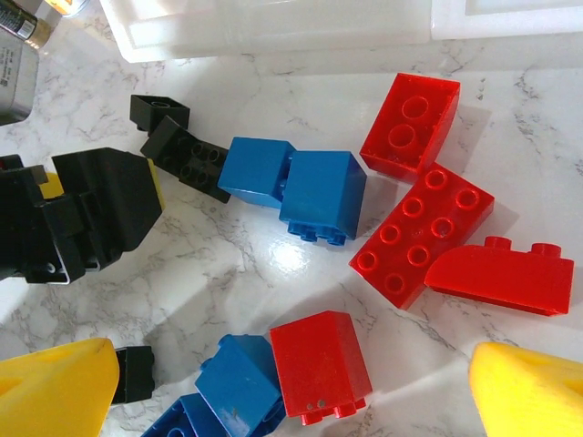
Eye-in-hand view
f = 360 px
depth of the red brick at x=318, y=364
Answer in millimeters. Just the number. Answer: 154
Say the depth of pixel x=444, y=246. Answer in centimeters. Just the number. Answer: 15.4
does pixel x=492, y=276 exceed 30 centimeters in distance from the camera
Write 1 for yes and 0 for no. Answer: 0
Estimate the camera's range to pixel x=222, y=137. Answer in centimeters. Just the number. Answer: 26.0
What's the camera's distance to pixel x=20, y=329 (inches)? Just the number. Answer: 12.0
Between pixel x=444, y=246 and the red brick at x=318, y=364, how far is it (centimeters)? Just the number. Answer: 7.5
